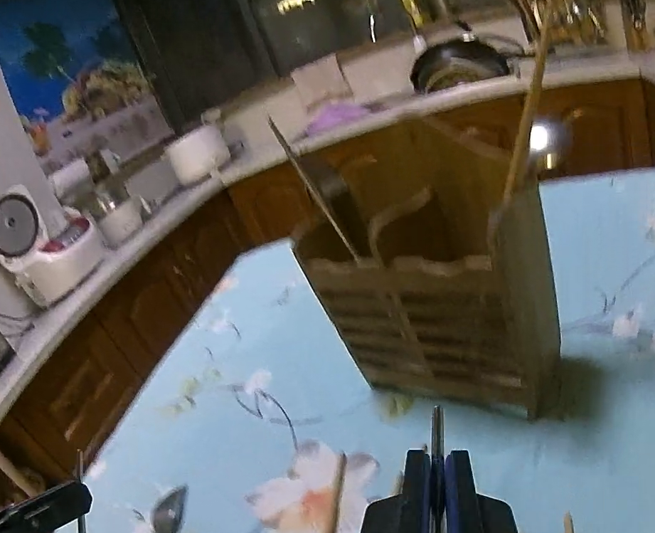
I'm wondering how far the point at [168, 124] is from the wooden utensil holder located at [444, 324]. A rough figure will do. Write numbers in words.

Two thousand four hundred sixty-four millimetres.

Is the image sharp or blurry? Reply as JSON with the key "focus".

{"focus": "blurry"}

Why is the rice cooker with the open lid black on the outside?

The open-lidded cooker on the left is actually white on the outside, not black.

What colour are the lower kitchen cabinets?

The lower cabinets are brown.

